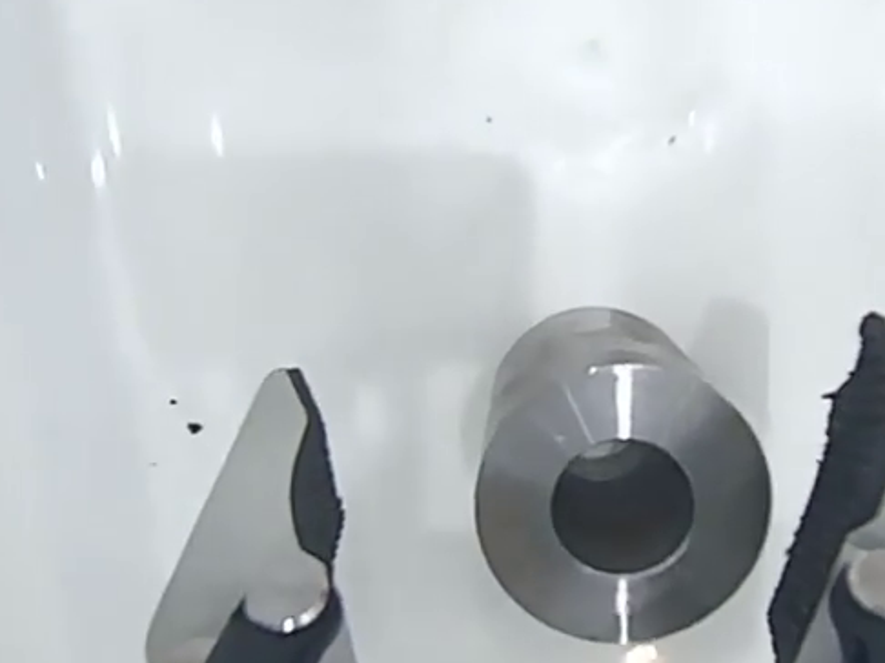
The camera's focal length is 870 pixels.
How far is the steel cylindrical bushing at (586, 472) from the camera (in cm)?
11.2
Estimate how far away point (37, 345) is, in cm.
15.3
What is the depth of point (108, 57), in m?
0.143
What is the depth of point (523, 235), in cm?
15.1
